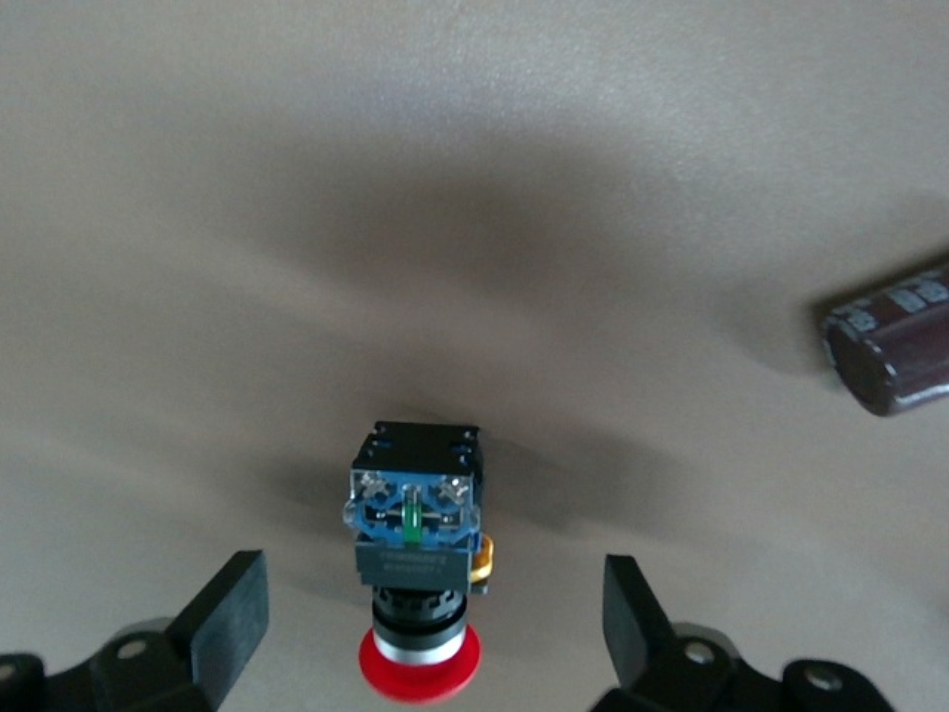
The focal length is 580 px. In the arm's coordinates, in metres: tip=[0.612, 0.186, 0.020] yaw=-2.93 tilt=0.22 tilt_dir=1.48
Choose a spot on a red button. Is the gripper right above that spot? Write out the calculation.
Red button: at (417, 555)
Going straight down, the gripper lands at: (440, 567)
Offset right in the image ~ -0.005 m
Offset up in the image ~ 0.009 m
Image right, in the arm's axes = (cos(yaw), sin(yaw)) = (cos(-2.93), sin(-2.93)) = (-0.978, -0.210)
Image up, in the arm's axes = (-sin(yaw), cos(yaw)) = (0.210, -0.978)
Move = offset right * image right + offset up * image up = -0.005 * (-0.978, -0.210) + 0.009 * (0.210, -0.978) = (0.007, -0.008) m
Target = tip + move = (0.612, 0.186) + (0.007, -0.008) = (0.619, 0.178) m
Length of the move = sqrt(0.007**2 + (-0.008)**2) = 0.011 m
Lined up (within 0.02 m)? 0.011 < 0.02, so yes
